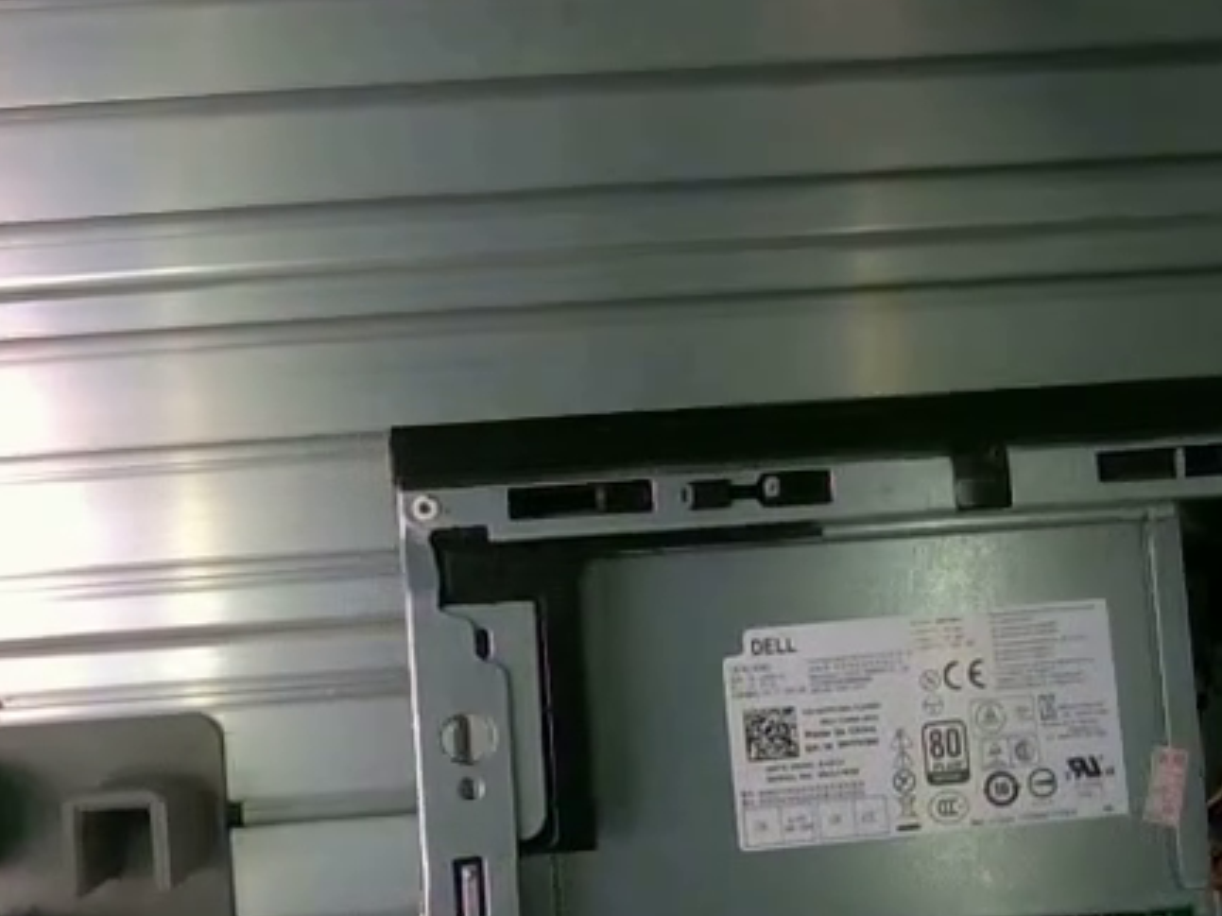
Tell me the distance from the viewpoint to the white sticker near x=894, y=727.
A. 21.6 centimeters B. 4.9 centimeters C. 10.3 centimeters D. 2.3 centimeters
A
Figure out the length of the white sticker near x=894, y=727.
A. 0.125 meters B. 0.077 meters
B
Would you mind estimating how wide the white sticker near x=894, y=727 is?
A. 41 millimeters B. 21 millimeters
A
